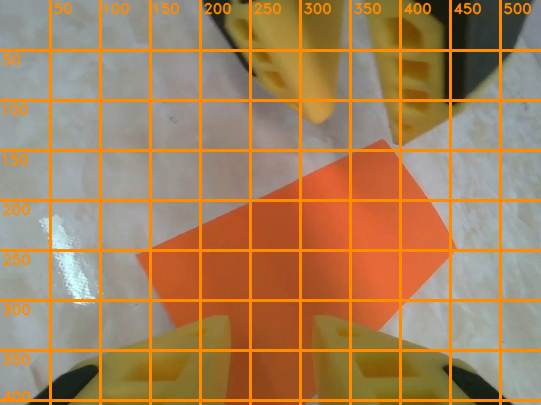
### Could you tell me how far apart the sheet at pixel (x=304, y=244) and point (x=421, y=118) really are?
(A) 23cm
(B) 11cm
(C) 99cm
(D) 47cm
(B)

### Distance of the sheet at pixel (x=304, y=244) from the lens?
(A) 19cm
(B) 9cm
(A)

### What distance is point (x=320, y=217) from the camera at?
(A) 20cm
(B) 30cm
(A)

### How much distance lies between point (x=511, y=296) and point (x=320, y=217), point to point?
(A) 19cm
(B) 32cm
(A)

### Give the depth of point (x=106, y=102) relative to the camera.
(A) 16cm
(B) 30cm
(A)

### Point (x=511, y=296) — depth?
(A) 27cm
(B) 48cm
(A)

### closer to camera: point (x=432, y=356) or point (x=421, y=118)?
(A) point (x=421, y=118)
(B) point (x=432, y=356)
(B)

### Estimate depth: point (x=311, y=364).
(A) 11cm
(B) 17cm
(B)

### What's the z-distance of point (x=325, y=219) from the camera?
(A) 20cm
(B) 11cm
(A)

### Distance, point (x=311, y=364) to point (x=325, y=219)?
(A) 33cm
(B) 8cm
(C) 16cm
(B)

